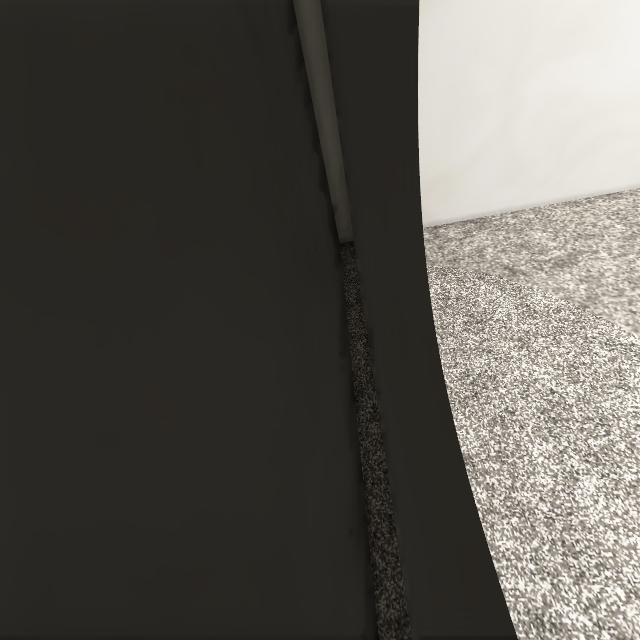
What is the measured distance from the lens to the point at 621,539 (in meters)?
0.70

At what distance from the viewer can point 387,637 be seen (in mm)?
686

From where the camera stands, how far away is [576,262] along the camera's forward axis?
1.17 metres

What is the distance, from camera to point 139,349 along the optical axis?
0.09 meters

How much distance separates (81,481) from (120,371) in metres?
0.03

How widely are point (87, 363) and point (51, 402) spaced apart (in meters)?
0.01

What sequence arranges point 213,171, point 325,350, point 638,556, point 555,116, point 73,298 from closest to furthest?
1. point 73,298
2. point 213,171
3. point 325,350
4. point 638,556
5. point 555,116

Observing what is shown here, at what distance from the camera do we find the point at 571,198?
1.37m

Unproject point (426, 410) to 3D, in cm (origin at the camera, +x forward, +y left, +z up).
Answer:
(2.6, -1.0, -0.9)

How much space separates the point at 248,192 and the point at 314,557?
326 millimetres

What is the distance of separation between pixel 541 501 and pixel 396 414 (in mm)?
1037

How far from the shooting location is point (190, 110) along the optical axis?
14.9cm

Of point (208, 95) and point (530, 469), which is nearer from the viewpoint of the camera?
point (208, 95)

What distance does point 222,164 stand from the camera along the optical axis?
7.03 inches

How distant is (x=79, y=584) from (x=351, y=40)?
0.424ft

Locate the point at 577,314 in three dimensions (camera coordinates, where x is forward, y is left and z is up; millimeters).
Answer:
(1046, -972, 21)

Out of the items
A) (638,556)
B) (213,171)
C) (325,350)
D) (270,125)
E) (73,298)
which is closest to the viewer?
(73,298)

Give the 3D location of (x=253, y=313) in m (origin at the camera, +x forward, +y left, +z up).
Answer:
(0.194, 0.047, 0.005)

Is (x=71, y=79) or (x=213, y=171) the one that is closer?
(x=71, y=79)

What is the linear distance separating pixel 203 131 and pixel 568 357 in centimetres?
125.7

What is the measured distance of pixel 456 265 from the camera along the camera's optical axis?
129.8 cm

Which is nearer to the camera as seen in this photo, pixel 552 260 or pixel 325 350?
pixel 325 350

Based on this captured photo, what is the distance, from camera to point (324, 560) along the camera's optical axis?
28.8 centimetres
